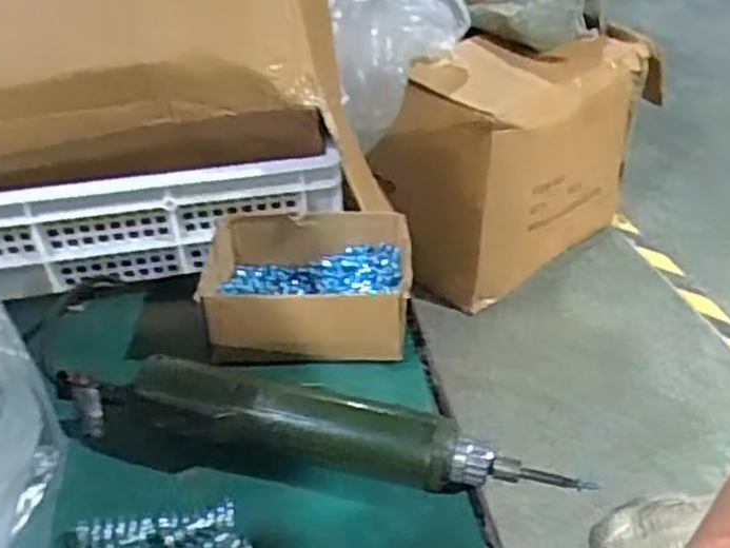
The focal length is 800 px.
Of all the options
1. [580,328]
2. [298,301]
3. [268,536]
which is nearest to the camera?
[268,536]

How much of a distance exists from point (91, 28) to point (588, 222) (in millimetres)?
1022

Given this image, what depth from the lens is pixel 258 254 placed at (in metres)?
0.554

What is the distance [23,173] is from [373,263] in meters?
0.453

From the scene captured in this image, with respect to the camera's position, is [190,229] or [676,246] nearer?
[190,229]

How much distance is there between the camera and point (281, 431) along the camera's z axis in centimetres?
43.5

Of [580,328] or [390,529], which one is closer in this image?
[390,529]

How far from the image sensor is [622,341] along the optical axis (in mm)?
1434

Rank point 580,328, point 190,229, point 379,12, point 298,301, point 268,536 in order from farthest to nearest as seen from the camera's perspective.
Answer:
point 580,328 > point 379,12 > point 190,229 > point 298,301 > point 268,536

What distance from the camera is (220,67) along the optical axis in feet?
2.461

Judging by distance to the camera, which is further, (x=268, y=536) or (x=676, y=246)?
(x=676, y=246)

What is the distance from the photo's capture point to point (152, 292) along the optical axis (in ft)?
1.815

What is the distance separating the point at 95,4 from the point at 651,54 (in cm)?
94.7

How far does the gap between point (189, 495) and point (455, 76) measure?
3.241 feet

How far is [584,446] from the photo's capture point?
1.284 metres

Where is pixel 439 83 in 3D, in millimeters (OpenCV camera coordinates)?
(119, -303, 1269)

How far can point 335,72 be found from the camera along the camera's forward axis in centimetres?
113.0

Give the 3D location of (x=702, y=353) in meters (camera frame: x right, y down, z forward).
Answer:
(0.593, 0.140, 1.386)

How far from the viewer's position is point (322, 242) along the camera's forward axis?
55.4 cm

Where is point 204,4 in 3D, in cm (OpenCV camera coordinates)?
(-18.0, -30.3, 90.6)

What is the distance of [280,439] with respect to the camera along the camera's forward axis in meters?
0.435

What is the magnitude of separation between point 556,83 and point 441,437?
99.5 centimetres

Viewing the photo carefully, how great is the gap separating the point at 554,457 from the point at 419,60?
0.669 m
